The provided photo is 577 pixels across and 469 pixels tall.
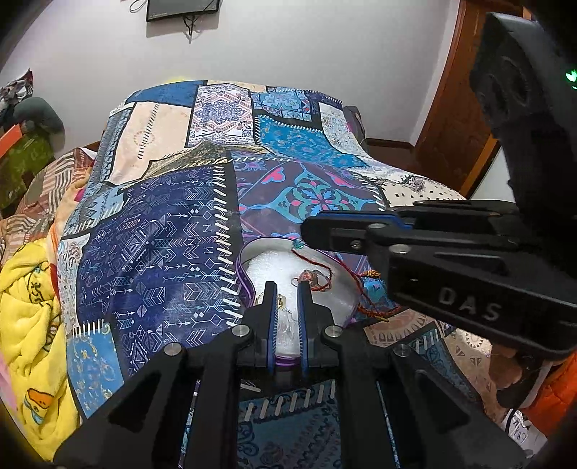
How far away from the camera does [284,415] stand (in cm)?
10.9

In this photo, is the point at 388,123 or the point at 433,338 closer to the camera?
the point at 433,338

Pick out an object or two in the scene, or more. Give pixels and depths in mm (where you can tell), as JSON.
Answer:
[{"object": "purple-rimmed heart-shaped box", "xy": [244, 277], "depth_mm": 156}, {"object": "red cord", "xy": [360, 288]}, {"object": "yellow blanket", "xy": [25, 299]}, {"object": "screen", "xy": [180, 9]}, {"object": "wooden door", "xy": [454, 119], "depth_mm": 1335}]

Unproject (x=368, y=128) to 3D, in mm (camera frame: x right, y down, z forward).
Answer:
(690, -908, 1702)

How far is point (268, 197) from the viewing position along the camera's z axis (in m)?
0.240

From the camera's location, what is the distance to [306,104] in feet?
2.088

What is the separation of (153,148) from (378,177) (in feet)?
1.523

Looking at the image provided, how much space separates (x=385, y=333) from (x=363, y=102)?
180.1cm

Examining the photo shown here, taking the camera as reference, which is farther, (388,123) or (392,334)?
(388,123)

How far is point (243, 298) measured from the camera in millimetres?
166

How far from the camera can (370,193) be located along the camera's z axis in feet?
0.937

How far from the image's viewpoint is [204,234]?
0.206 meters

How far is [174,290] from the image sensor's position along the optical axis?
16.2 centimetres

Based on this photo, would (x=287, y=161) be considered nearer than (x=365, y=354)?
No

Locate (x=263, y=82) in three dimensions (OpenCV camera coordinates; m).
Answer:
(-0.167, -0.951, 1.172)

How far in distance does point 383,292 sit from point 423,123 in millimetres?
2234

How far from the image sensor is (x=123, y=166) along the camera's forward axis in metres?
0.334

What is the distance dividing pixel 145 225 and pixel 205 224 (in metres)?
0.064
